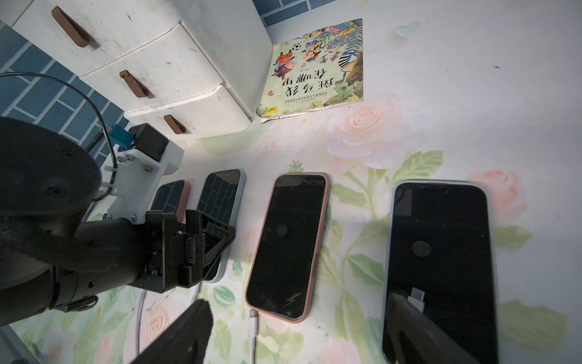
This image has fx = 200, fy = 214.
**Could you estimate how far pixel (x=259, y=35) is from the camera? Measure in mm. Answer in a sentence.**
Along the camera's viewing axis, pixel (x=259, y=35) is 370mm out.

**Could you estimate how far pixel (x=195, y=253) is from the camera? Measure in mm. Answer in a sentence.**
Pixel (x=195, y=253) appears at a camera distance of 187mm.

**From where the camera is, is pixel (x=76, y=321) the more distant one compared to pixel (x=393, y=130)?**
Yep

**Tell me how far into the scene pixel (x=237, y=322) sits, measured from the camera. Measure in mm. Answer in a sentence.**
Pixel (x=237, y=322) sits 225mm from the camera.

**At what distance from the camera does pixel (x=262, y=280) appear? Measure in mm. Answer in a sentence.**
Measured from the camera, pixel (x=262, y=280) is 225mm away.

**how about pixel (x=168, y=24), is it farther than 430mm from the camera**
Nope

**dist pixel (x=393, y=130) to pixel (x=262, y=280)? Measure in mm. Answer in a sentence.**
A string stretched from pixel (x=393, y=130) to pixel (x=262, y=280) would measure 223mm.

